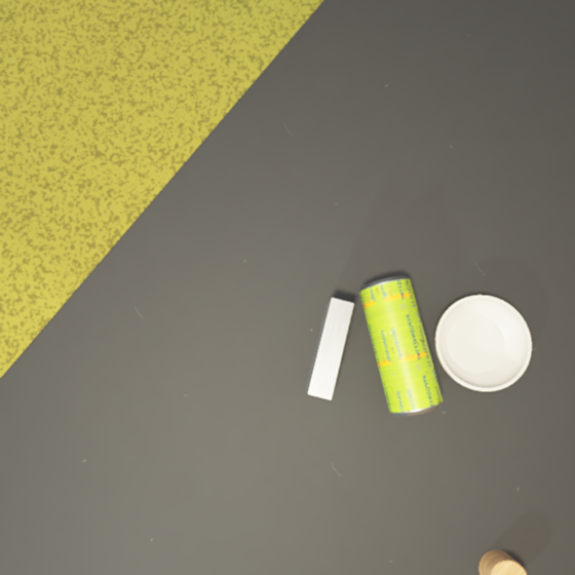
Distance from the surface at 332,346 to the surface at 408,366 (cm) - 7.6 centimetres
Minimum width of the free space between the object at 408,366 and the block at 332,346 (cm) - 1.5 centimetres
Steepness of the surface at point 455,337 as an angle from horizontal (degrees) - 0 deg
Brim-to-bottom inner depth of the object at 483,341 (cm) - 2.0 centimetres
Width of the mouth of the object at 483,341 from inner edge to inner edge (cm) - 9.2 centimetres
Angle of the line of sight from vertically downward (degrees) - 9 deg
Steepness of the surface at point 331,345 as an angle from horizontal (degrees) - 0 deg
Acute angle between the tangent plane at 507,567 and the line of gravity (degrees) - 88 deg
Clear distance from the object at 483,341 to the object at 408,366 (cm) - 1.1 centimetres
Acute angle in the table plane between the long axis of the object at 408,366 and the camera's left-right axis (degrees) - 77 deg
